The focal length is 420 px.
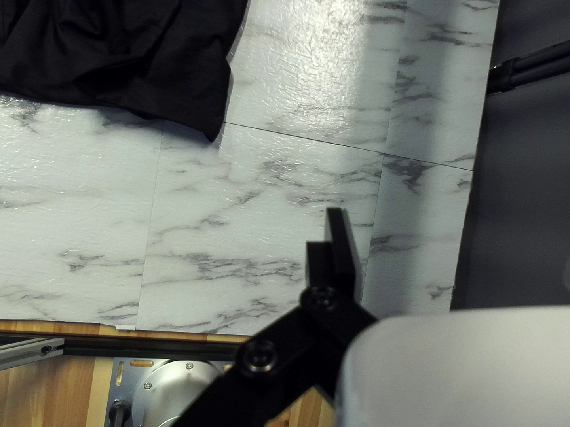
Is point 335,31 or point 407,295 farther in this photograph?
point 407,295

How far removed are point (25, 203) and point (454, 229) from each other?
1.918ft

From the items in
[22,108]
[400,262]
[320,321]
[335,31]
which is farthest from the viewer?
[400,262]

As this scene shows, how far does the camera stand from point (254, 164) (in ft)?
1.807

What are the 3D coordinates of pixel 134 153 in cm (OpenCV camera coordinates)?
(-18.4, -7.4, 50.9)

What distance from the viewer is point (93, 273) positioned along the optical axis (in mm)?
506

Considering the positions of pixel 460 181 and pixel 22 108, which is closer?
pixel 22 108

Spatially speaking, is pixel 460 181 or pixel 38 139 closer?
pixel 38 139

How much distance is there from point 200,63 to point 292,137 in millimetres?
149

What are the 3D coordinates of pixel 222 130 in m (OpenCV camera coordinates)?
(-0.080, -0.107, 0.537)

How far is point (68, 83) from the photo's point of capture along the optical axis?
1.557 ft

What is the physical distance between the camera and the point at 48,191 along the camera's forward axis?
486mm

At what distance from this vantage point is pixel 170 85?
1.651 ft

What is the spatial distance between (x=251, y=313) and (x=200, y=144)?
0.235 metres

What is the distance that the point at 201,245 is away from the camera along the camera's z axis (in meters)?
0.539

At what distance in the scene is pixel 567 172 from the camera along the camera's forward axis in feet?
1.734

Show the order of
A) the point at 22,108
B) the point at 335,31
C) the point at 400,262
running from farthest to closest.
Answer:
the point at 400,262
the point at 335,31
the point at 22,108

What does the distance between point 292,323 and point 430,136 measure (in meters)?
0.576

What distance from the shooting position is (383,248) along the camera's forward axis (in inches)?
24.09

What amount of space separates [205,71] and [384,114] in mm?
258

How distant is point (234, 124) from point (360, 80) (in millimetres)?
191

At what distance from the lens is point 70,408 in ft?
1.690

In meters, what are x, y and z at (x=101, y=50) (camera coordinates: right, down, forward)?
(-0.209, -0.187, 0.478)
